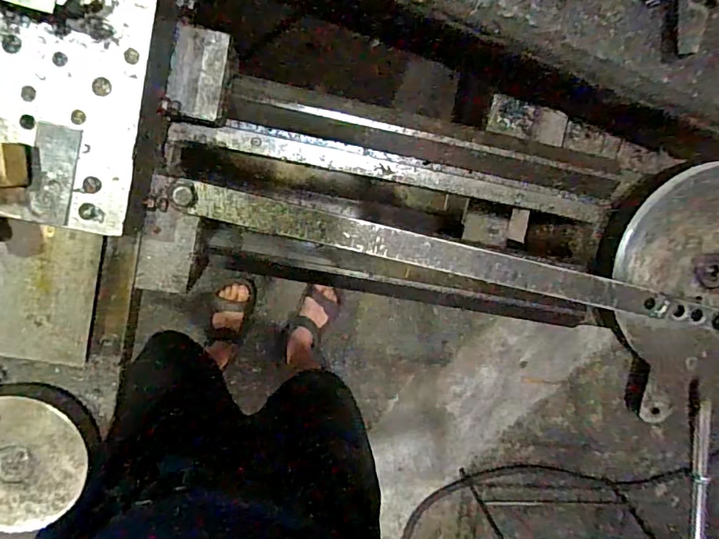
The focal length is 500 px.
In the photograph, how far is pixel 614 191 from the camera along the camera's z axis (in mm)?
432

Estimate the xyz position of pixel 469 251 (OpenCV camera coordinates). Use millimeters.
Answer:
(84, -15, 387)

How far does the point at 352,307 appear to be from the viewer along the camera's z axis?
1.284 m

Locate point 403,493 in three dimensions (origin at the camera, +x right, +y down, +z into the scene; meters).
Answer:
(0.122, 0.614, 1.430)

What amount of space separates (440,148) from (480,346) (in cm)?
106.8

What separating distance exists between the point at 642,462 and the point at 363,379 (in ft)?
2.782

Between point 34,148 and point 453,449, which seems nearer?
point 34,148

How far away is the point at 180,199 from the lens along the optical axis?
34.7cm

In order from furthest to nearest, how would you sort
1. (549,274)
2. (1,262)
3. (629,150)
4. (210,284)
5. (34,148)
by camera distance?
(210,284), (629,150), (549,274), (1,262), (34,148)

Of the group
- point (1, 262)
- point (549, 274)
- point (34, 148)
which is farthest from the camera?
point (549, 274)

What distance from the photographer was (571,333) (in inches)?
55.76

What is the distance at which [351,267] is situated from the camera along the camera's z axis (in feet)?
1.327

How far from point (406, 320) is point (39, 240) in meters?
1.058

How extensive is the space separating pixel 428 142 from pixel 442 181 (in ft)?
0.127

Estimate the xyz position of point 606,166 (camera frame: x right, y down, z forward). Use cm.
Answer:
(20.9, -8.9, 42.3)

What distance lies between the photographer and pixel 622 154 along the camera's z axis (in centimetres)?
57.3

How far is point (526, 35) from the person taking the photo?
41.2 centimetres

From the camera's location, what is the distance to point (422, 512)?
1466mm

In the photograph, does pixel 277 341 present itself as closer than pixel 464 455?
Yes

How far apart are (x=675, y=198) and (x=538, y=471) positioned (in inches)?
50.33

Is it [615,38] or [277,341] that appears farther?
[277,341]

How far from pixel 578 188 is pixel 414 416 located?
1068mm

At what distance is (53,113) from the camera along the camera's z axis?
29.1cm
